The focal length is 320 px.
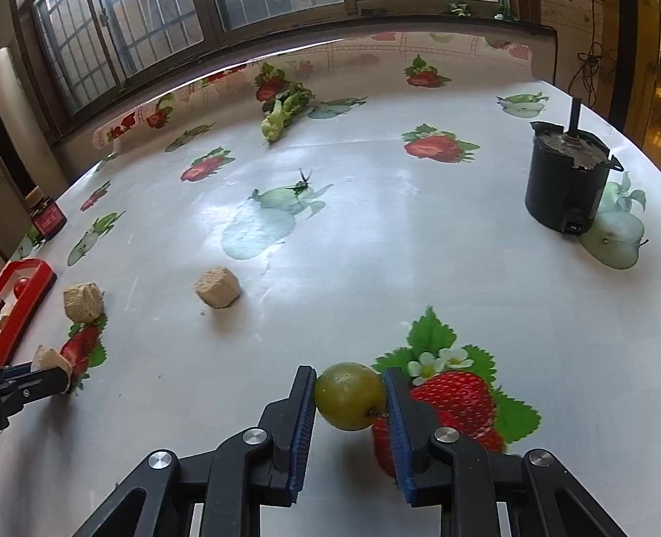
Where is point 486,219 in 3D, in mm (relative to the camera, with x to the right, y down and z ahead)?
(108, -36, 202)

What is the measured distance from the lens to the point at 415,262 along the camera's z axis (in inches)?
7.34

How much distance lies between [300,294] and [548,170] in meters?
0.177

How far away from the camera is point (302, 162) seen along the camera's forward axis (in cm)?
30.5

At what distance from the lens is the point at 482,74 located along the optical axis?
17.06 inches

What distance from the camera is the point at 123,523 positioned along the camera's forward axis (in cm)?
4.2

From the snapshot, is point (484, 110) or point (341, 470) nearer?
point (341, 470)

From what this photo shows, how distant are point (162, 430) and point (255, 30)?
4.953 feet

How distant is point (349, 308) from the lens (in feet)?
0.567

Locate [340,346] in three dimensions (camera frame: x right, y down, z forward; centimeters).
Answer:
(0.5, 3.9, 15.7)

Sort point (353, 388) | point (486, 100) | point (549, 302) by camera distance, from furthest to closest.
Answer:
1. point (486, 100)
2. point (549, 302)
3. point (353, 388)

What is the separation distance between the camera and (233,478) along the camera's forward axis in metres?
0.059

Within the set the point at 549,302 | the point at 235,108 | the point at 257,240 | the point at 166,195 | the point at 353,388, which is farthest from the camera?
the point at 235,108

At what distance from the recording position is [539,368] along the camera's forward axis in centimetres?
12.4

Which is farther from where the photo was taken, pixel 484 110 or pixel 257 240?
pixel 484 110

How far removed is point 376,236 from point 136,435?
0.641ft

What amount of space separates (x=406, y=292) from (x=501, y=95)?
0.400m

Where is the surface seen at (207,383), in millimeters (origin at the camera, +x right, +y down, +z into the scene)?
(-68, 61, 157)

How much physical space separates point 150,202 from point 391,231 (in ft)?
0.950

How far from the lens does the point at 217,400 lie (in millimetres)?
149

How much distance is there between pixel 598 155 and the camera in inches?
5.68

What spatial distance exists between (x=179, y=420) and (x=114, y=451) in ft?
0.179

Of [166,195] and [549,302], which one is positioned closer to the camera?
[549,302]
